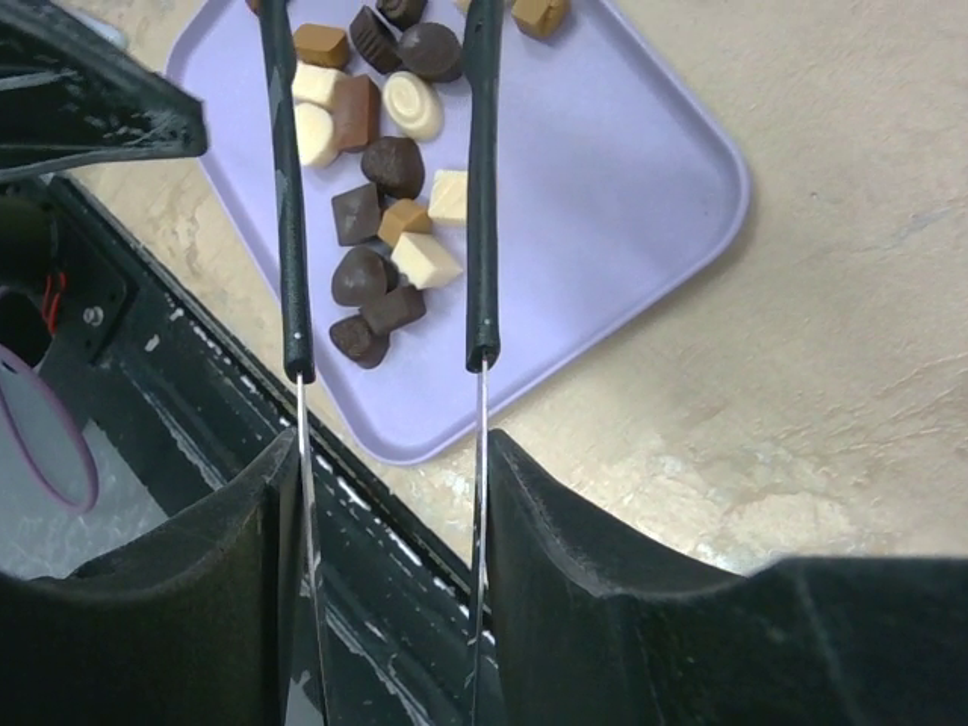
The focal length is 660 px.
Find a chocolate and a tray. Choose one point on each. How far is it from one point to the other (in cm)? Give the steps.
Chocolate: at (392, 167), depth ~ 32.9 cm
Tray: at (623, 185), depth ~ 28.9 cm
Offset across the image ~ 10.5 cm
Depth offset = 32.9 - 28.9 = 4.0 cm
Distance = sqrt(offset across the image**2 + depth offset**2) = sqrt(10.5**2 + 4.0**2) = 11.2 cm
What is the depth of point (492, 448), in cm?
13.0
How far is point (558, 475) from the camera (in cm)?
30.9
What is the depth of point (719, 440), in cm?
27.6
